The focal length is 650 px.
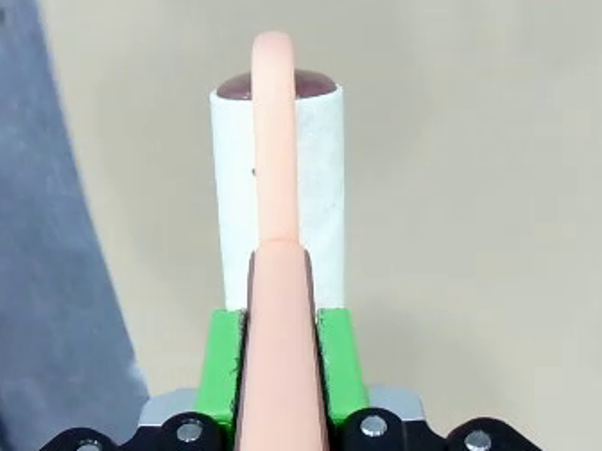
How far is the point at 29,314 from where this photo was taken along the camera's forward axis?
1.435 metres

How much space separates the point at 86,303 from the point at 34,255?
165 millimetres

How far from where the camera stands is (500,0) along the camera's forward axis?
1.314ft

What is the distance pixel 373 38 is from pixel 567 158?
153 mm

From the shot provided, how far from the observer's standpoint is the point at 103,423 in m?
1.459

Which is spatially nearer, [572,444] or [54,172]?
[572,444]

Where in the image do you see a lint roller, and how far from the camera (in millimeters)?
(278,206), 165 millimeters

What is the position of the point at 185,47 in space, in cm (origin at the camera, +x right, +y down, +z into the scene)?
(-7.9, -12.1, 42.8)

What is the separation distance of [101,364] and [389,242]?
3.842ft

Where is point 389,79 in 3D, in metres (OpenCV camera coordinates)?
(0.059, -0.095, 0.417)

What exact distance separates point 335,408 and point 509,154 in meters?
0.337

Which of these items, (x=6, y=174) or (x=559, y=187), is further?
(x=6, y=174)

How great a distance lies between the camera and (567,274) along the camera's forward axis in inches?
16.66

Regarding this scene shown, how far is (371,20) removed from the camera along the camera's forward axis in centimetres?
41.2

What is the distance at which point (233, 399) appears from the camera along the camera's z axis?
120mm

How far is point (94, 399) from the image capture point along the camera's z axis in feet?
4.765

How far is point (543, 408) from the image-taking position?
439 mm
